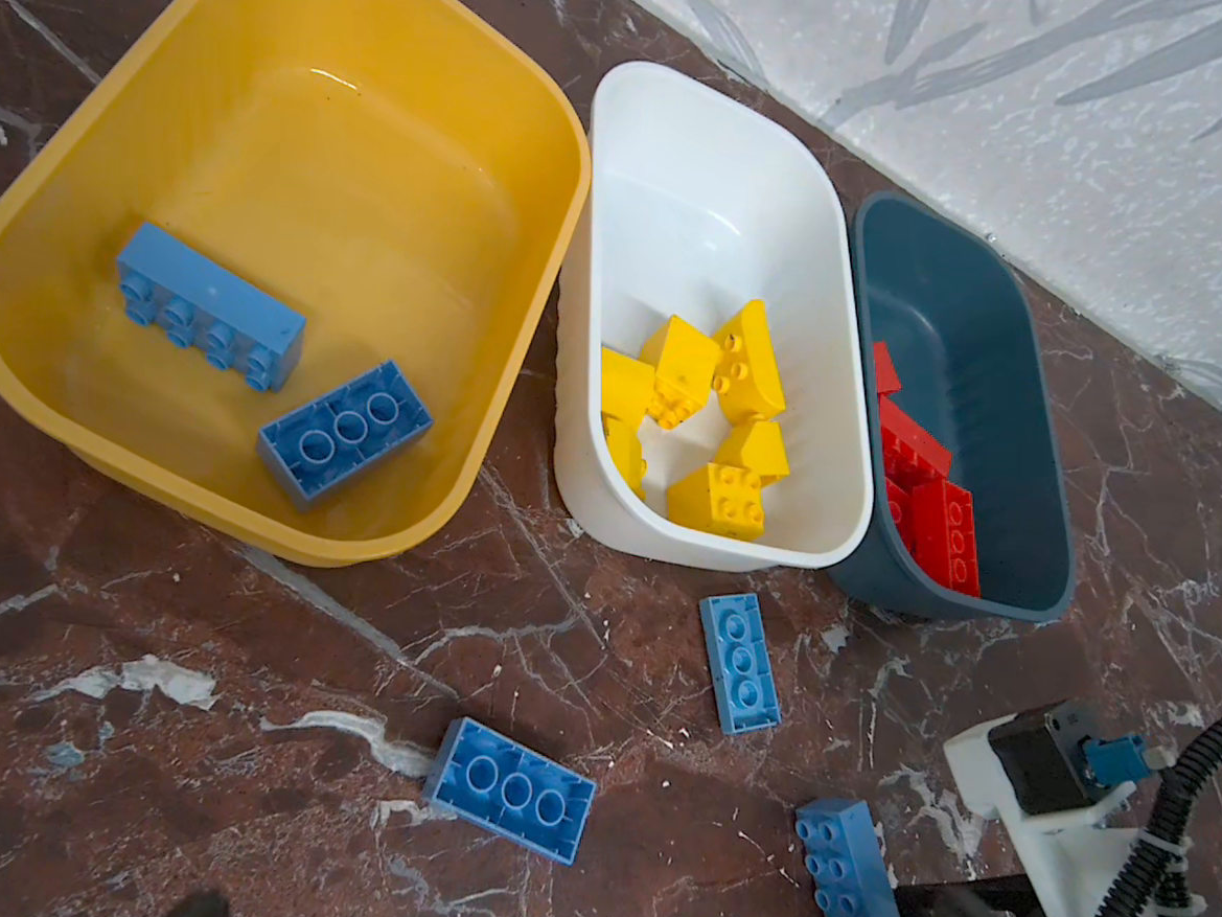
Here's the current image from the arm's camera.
The blue lego at (215, 315) should sit in the middle of the final image. Trimming is not allowed, only adding canvas: which side, right or left?
left

After a horizontal mirror of the image, is the blue lego at (215, 315) found to the right or left of the blue brick at (493, 781)?
right

Bucketing x into two bins where bin 0 is the right half, which does the yellow tub at (320, 123) fall in, column 1 or column 0?
column 1

